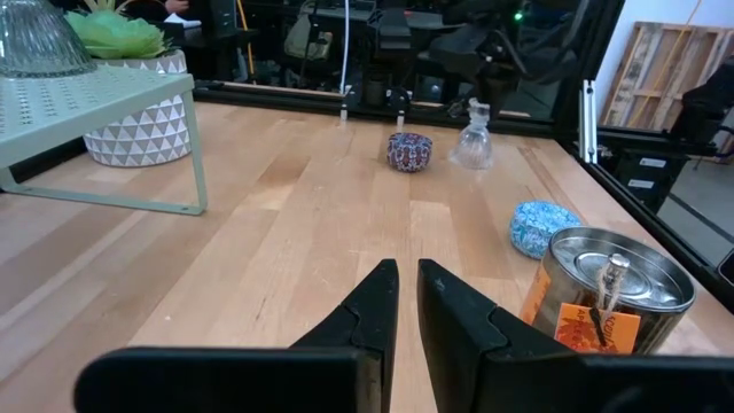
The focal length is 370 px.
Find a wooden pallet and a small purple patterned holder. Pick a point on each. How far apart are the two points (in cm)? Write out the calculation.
Wooden pallet: pixel (677, 53), depth ≈ 326.2 cm
Small purple patterned holder: pixel (408, 145), depth ≈ 50.7 cm
Offset across the image ≈ 297.4 cm
Depth offset = 326.2 - 50.7 = 275.5 cm
Total distance = √(offset across the image² + depth offset²) = √(297.4² + 275.5²) = 405.4 cm
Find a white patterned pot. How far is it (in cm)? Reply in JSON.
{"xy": [141, 141], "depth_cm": 45.4}
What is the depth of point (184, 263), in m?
0.324
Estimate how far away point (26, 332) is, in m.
0.250
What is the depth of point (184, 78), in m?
0.321
